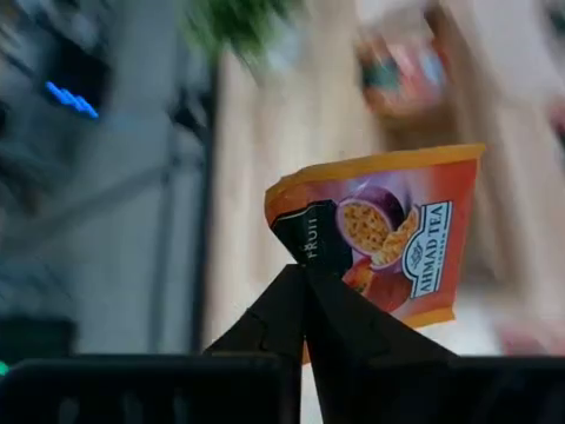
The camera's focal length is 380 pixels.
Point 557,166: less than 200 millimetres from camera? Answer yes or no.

no

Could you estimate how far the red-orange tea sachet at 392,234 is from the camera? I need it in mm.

114 millimetres

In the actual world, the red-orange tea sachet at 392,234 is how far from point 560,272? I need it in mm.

221 millimetres

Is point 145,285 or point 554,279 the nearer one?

point 554,279

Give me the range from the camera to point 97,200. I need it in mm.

2970 millimetres

